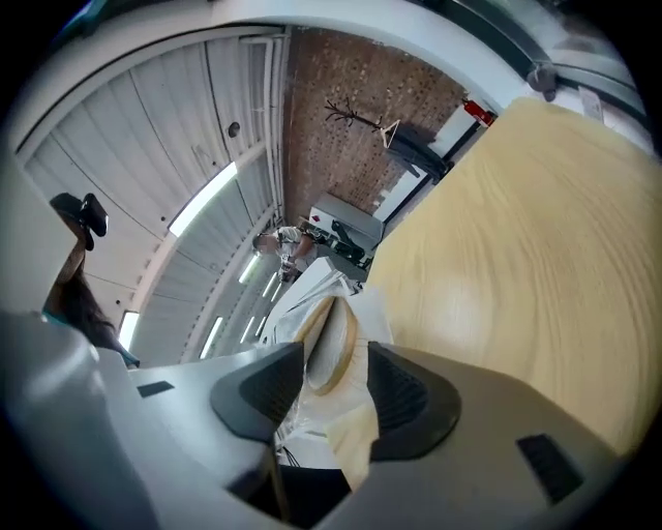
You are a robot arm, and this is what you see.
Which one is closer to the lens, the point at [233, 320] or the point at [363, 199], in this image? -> The point at [363, 199].
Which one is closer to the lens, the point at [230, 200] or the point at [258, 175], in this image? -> The point at [230, 200].
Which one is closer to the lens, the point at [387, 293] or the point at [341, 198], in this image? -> The point at [387, 293].
